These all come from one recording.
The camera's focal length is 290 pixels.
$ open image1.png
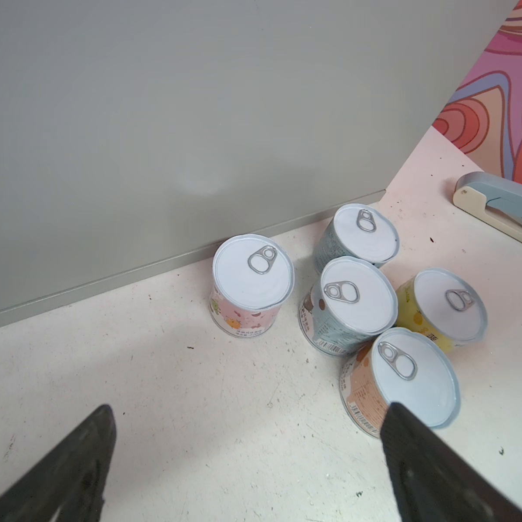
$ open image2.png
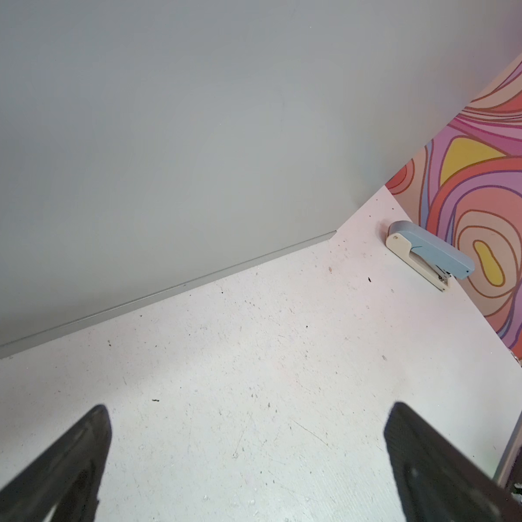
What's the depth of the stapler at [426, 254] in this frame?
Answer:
That's 52.4 cm.
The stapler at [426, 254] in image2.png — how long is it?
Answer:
Roughly 15.3 cm at its longest.
